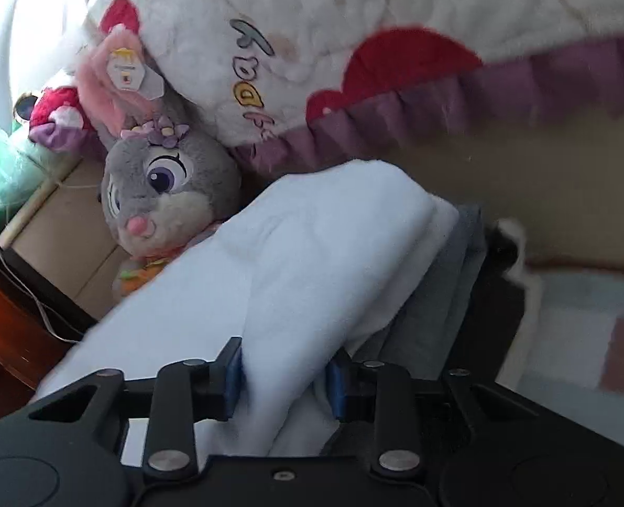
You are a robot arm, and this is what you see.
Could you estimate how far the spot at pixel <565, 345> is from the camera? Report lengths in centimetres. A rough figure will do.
I'd estimate 26 centimetres.

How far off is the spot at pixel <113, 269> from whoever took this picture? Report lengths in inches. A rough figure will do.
Roughly 22 inches from the viewpoint.

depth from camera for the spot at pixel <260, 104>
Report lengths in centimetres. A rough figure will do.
Roughly 37 centimetres.

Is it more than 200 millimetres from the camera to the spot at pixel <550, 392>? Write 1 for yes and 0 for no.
1

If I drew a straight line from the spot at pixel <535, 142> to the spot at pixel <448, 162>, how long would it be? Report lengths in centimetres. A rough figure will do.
I get 8 centimetres.

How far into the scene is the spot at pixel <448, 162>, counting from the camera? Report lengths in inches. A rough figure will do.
Maybe 12 inches.

